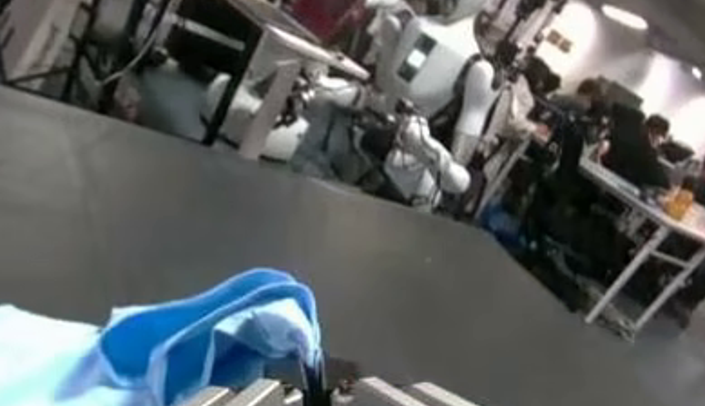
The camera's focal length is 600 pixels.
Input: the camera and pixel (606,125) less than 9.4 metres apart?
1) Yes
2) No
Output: 1)
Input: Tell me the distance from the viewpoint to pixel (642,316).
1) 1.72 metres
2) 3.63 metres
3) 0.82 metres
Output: 2)
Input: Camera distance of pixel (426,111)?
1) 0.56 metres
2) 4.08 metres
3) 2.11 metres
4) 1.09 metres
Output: 3)
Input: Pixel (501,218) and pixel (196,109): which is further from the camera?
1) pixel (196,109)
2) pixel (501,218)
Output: 2)
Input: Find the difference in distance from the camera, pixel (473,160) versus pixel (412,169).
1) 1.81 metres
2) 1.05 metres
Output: 1)
